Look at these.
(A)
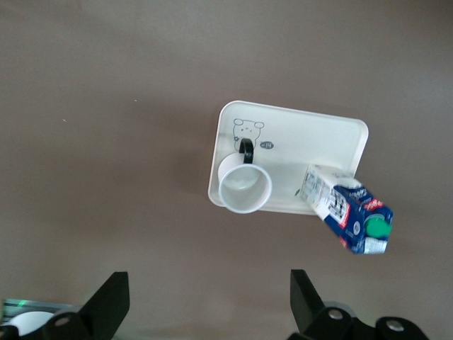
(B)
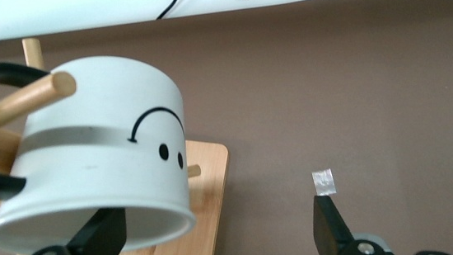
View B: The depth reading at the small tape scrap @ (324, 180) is 15.8 inches.
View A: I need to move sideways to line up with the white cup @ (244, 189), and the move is 1.7 inches right.
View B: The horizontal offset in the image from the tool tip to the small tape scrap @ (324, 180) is 4.5 inches right.
